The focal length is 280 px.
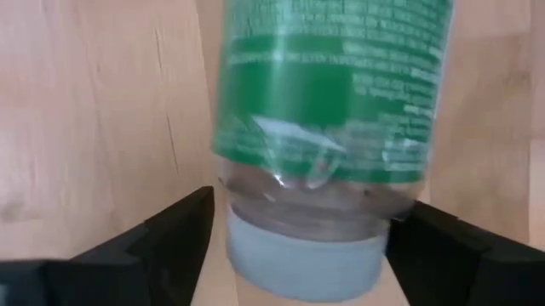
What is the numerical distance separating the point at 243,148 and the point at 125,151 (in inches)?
2.69

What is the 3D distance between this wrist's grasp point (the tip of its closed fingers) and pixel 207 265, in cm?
4.8

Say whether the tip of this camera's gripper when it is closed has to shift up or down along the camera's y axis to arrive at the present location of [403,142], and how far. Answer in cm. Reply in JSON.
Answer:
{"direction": "up", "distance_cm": 2.1}

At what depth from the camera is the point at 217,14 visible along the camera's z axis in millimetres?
107

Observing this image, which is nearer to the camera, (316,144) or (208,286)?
(316,144)

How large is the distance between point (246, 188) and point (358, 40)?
4.3cm

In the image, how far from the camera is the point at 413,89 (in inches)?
2.53

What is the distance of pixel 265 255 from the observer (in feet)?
0.235

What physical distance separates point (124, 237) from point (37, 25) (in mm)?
98

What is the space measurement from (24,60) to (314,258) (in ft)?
0.428

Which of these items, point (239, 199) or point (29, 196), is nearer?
point (239, 199)

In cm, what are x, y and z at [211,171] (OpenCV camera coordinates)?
(-2.5, 0.7, 11.4)

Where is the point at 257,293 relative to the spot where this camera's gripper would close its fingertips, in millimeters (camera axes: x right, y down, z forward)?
(-16, 43, 10)

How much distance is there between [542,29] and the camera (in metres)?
0.110

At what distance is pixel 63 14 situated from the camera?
4.14 inches

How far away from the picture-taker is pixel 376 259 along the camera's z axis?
0.076 m

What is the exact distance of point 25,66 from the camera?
0.351ft

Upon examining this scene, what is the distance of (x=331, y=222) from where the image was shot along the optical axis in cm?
6.8

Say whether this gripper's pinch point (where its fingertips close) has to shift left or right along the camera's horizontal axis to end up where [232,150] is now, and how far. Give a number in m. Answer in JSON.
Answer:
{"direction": "left", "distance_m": 0.021}

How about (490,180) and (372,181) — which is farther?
(490,180)

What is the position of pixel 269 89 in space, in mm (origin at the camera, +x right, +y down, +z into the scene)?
(0, -15, 64)

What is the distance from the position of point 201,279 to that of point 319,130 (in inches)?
3.61

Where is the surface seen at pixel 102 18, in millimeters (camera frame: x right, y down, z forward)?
(-65, -53, 106)

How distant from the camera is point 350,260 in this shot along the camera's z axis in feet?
0.231

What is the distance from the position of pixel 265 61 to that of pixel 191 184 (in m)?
0.068
